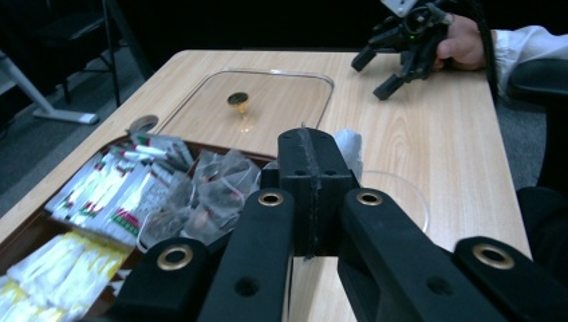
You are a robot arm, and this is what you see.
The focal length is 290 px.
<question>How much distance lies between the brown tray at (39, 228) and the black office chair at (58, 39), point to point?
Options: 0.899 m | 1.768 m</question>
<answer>1.768 m</answer>
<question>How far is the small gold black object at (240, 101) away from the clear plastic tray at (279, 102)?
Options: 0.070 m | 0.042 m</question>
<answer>0.070 m</answer>
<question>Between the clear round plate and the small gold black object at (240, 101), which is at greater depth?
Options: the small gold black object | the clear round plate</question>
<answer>the small gold black object</answer>
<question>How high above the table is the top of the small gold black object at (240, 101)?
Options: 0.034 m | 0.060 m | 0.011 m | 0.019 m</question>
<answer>0.034 m</answer>
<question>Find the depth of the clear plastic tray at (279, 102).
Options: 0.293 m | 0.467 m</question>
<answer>0.467 m</answer>
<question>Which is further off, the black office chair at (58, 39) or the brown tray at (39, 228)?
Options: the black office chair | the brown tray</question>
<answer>the black office chair</answer>
